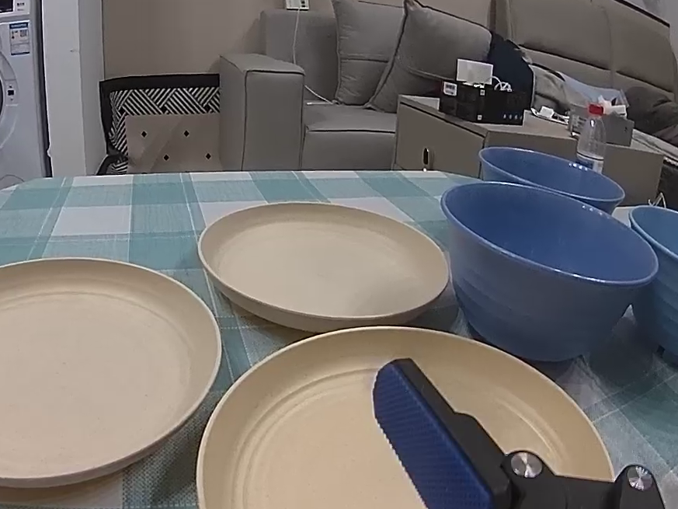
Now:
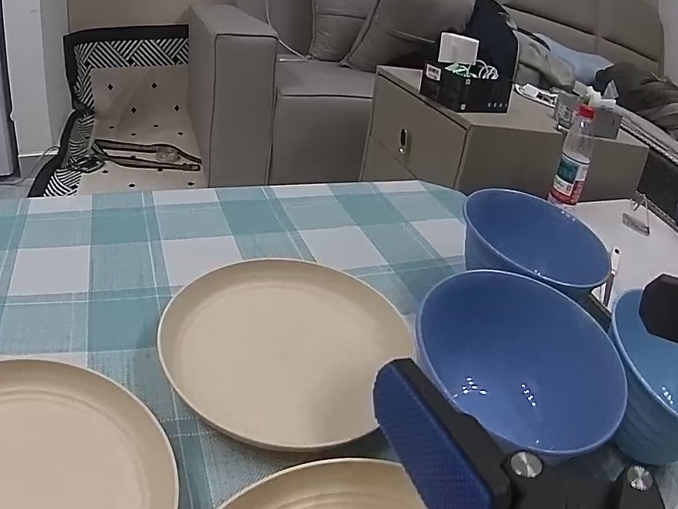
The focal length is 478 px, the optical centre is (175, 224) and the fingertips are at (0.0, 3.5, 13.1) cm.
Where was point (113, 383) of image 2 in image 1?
[154, 276]
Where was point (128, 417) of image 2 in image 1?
[169, 306]
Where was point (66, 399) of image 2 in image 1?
[106, 296]
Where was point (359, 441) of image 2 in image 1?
[396, 316]
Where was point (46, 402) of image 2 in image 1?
[85, 300]
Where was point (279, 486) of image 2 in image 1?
[318, 353]
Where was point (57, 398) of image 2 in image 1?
[97, 296]
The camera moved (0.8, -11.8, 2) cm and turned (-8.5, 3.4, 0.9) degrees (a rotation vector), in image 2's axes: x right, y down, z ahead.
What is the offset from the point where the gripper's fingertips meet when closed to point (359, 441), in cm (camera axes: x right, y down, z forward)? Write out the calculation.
In image 1: (396, 316)
Lens distortion: too large to triangulate
Depth: about 28.4 cm
Right of the camera: about 12.6 cm
Down from the camera: about 14.8 cm
Offset = (right, down, depth) - fingertips = (12.6, 14.8, 28.4) - (0.0, 3.5, 13.1) = (12.6, 11.3, 15.3) cm
If I closed now, would that point be between the fingertips? no
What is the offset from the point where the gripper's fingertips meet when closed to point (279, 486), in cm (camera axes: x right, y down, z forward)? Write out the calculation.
In image 1: (318, 353)
Lens distortion: too large to triangulate
Depth: about 23.6 cm
Right of the camera: about 5.9 cm
Down from the camera: about 14.8 cm
Offset = (right, down, depth) - fingertips = (5.9, 14.8, 23.6) - (0.0, 3.5, 13.1) = (5.9, 11.3, 10.5) cm
If I closed now, would that point be between the fingertips? no
